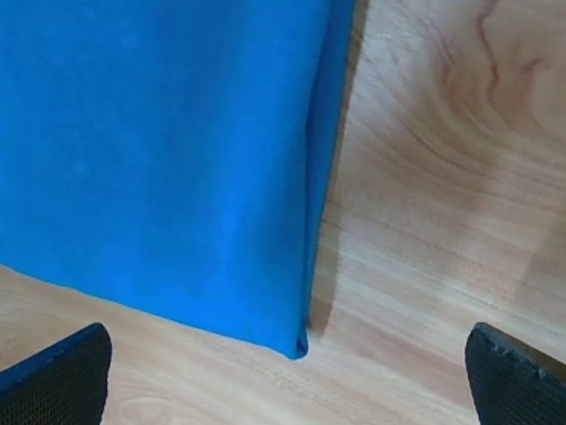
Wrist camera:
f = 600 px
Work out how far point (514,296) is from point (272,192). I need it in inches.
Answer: ~2.9 inches
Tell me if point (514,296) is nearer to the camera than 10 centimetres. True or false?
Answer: false
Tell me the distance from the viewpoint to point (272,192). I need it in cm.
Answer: ~16.6 centimetres
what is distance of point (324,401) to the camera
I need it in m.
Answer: ~0.208 metres
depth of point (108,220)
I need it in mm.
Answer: ~196 millimetres
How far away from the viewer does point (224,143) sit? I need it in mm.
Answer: ~168 millimetres
